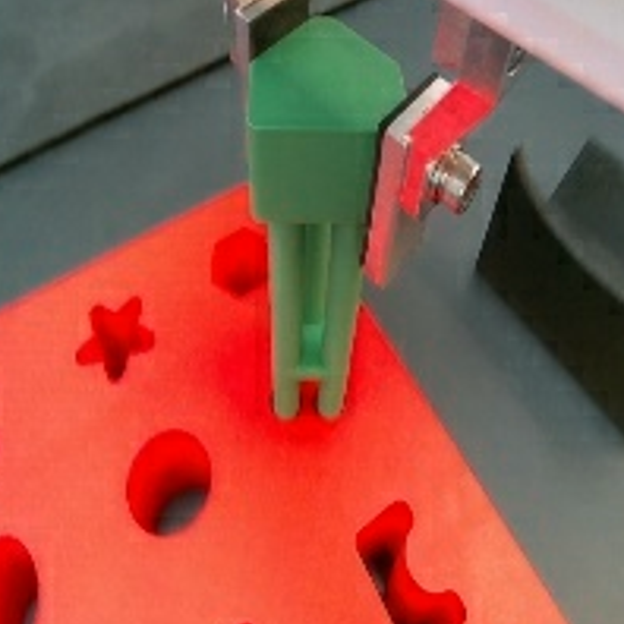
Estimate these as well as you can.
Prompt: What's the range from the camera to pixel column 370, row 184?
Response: approx. 132 mm

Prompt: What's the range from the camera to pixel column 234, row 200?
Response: approx. 282 mm

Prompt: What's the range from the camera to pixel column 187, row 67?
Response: approx. 408 mm

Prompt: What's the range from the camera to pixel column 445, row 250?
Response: approx. 334 mm

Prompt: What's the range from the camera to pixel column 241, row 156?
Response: approx. 372 mm

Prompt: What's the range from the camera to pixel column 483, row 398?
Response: approx. 285 mm

